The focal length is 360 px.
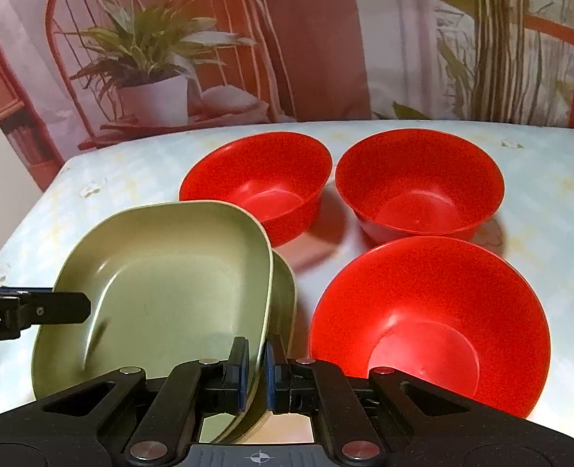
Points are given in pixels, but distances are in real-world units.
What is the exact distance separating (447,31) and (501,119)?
136 millimetres

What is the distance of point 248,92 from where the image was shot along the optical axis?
49.2cm

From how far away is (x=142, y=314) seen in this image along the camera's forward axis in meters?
0.18

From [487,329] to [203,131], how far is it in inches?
16.26

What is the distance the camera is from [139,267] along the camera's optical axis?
0.20m

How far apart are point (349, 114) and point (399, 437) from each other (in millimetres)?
470

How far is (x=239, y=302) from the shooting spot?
17.5cm

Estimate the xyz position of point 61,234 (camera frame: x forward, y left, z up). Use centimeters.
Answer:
(35.4, 25.5, 0.2)

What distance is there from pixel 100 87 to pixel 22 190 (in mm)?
567

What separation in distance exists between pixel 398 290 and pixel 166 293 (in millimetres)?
128

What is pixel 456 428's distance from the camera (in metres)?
0.06

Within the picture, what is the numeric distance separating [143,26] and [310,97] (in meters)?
0.27

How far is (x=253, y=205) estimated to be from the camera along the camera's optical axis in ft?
1.00

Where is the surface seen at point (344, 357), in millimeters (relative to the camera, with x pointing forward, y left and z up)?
(173, -30, -62)

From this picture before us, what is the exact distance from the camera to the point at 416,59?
0.39 m

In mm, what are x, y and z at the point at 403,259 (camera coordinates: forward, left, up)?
(188, -63, -13)

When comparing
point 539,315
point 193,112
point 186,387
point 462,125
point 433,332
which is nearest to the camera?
point 186,387

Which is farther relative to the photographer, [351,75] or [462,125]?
[351,75]

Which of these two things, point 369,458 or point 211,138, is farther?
point 211,138

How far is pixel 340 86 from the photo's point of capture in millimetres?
451

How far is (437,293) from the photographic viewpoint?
190 mm

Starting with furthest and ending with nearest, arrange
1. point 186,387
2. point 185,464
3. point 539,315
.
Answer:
1. point 539,315
2. point 186,387
3. point 185,464
